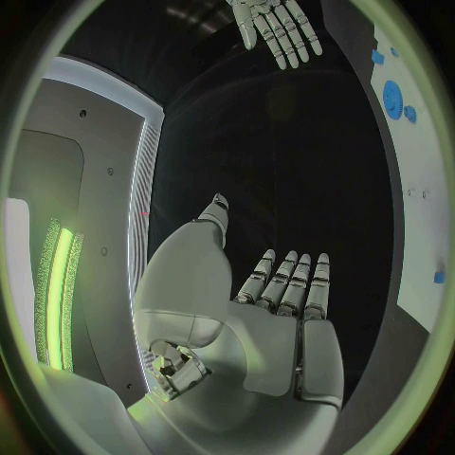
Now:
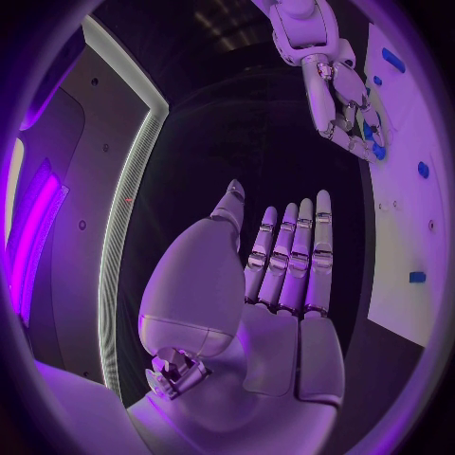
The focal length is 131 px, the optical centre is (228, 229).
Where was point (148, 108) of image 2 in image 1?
[142, 118]
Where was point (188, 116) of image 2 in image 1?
[185, 113]
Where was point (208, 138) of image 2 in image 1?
[211, 132]
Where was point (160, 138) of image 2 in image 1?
[162, 144]
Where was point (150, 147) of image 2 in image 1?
[153, 155]
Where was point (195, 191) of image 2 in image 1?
[210, 191]
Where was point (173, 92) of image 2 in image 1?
[165, 93]
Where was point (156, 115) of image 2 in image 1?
[152, 122]
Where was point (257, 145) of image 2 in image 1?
[265, 127]
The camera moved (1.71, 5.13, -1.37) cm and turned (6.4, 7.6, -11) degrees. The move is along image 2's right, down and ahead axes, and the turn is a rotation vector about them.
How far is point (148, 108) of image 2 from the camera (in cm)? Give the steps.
Match in image 1: (142, 118)
Lens distortion: too large to triangulate
Estimated depth ~ 96.3 cm
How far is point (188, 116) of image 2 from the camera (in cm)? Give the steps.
Match in image 1: (185, 113)
Lens distortion: too large to triangulate
Estimated depth ~ 91.8 cm
